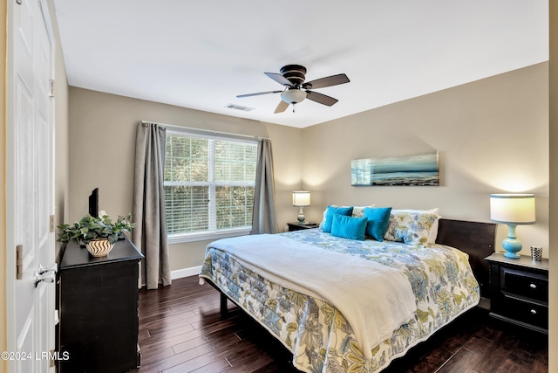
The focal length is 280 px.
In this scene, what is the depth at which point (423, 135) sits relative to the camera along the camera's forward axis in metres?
3.51

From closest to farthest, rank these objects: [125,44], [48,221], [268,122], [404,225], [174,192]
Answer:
[48,221]
[125,44]
[404,225]
[174,192]
[268,122]

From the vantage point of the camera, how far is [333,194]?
4703 mm

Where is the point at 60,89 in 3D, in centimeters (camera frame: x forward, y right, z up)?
(230, -182, 81)

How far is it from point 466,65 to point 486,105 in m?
0.61

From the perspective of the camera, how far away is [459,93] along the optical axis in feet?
10.4

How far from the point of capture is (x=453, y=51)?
2.40m

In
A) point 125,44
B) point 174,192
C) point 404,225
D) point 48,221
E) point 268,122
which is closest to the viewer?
point 48,221

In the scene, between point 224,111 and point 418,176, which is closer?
point 418,176

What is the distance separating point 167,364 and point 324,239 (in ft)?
6.39

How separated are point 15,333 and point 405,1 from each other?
97.1 inches

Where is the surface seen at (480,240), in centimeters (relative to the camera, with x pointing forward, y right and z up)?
(294, 215, -58)

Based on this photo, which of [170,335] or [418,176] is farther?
[418,176]

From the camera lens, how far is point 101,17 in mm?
1932

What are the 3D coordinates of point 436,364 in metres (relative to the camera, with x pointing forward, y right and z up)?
(2.06, 1.18, -1.33)

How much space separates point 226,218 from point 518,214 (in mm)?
3663

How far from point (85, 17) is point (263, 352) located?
9.28 feet

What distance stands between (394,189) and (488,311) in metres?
1.68

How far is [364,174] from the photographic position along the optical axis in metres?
4.14

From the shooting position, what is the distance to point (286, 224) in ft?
17.0

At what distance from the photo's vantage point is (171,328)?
2.62 meters

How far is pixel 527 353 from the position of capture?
2.19 m

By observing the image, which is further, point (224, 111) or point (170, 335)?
point (224, 111)
